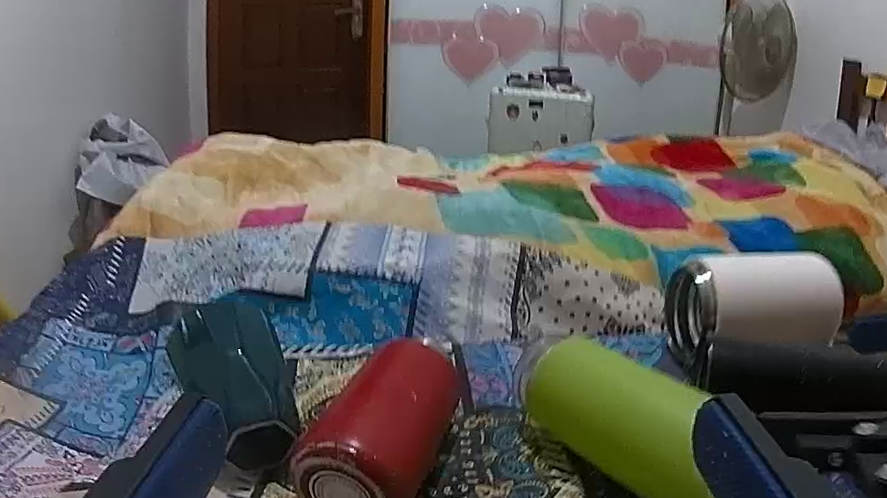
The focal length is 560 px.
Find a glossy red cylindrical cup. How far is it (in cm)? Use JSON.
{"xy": [382, 436], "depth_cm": 24.1}
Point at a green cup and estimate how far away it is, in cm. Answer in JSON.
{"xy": [629, 440], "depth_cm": 25.4}
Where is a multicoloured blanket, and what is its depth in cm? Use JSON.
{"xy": [643, 198], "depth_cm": 92.2}
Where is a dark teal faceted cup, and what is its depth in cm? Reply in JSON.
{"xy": [240, 381], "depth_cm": 28.0}
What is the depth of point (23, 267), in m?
1.229
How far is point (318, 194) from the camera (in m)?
0.764
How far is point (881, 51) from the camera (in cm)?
132.6
